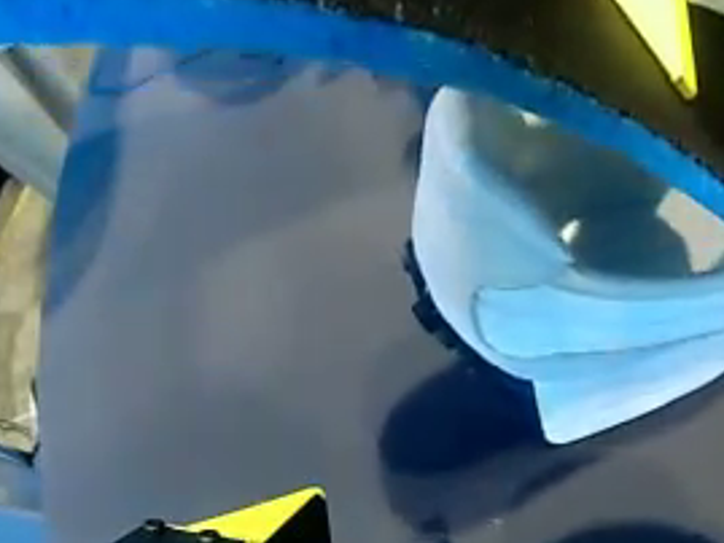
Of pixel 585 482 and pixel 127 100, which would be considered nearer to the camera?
pixel 585 482

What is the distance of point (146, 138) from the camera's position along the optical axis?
368 mm

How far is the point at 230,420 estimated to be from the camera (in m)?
0.244

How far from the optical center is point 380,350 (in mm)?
229

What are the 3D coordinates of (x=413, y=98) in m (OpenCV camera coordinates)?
(0.023, -0.090, 0.285)

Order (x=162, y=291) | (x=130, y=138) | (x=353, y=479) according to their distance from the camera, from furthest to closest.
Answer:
(x=130, y=138), (x=162, y=291), (x=353, y=479)

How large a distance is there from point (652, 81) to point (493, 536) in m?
0.157

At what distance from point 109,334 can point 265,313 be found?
111 mm

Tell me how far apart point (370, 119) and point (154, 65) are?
232 millimetres

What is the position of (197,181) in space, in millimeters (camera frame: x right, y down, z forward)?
(-99, -52, 322)

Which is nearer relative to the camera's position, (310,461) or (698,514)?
(698,514)

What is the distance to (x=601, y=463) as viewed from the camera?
0.176 m

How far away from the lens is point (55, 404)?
0.300 m

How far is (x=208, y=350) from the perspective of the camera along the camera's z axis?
26.5cm

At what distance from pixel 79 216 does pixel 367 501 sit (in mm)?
287

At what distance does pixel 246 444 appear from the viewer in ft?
0.774

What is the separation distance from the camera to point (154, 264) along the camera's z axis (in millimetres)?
307

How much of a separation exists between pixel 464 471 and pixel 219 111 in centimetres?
26.3

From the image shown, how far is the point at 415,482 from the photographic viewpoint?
0.656 feet

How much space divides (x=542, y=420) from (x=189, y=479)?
0.162 metres

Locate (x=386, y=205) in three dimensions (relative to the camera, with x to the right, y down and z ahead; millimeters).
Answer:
(11, -30, 259)

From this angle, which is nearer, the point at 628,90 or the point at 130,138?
the point at 628,90

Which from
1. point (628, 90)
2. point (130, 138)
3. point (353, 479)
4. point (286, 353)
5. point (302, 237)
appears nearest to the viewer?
point (628, 90)
